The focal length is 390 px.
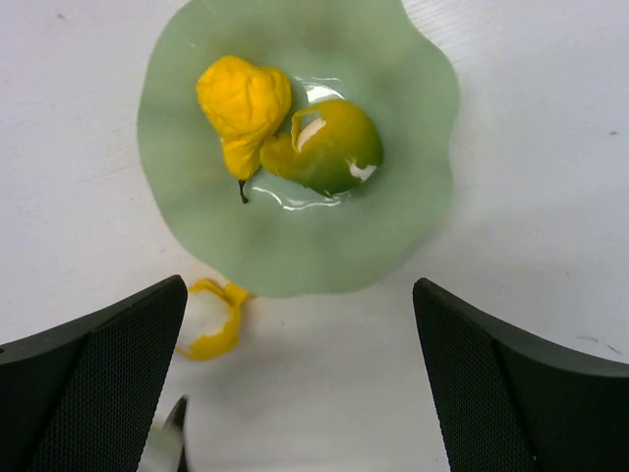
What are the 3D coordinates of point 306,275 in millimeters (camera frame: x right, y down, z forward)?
(-7, 26, 292)

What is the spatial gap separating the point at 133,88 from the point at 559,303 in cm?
41.3

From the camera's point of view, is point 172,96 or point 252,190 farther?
point 252,190

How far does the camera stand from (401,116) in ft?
0.899

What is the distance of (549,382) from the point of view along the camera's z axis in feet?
0.207

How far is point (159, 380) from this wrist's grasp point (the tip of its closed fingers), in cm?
5.8

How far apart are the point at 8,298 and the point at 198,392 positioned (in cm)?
24.9

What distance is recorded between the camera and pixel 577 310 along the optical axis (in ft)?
1.017

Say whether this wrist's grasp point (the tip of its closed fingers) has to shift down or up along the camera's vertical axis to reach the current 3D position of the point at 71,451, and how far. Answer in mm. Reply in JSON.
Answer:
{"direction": "down", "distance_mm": 29}

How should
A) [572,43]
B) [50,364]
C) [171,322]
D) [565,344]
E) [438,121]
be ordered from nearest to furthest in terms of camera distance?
[50,364]
[171,322]
[438,121]
[572,43]
[565,344]

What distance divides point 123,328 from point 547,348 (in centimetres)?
10.3

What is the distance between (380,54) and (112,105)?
0.826 ft

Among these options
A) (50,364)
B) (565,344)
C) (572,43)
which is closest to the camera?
(50,364)

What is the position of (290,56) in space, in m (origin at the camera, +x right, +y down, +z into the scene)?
(-0.019, -0.146, 0.302)

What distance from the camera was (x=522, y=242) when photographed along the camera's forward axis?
0.307 meters

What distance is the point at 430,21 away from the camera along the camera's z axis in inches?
11.27

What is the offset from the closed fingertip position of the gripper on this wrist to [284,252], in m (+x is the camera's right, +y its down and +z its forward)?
(-0.018, -0.008, 0.161)

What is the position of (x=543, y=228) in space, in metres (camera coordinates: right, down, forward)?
(0.180, -0.011, 0.302)

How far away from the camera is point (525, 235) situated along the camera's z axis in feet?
1.003

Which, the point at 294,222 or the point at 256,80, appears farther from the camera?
the point at 294,222

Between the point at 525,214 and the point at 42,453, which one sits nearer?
the point at 42,453

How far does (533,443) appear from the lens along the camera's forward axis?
0.069m

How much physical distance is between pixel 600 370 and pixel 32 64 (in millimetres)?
475

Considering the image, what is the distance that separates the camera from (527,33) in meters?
0.275

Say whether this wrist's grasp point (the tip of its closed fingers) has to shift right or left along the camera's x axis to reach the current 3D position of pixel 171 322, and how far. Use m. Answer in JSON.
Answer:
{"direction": "left", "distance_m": 0.044}

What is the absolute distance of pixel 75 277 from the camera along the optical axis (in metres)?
0.409

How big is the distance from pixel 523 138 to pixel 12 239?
51.1cm
